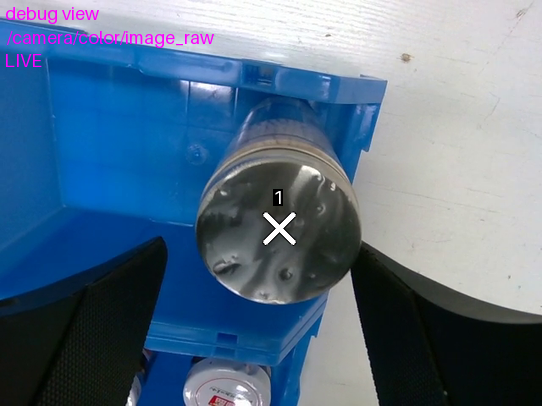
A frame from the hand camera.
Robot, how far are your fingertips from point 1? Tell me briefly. 4.1 centimetres.
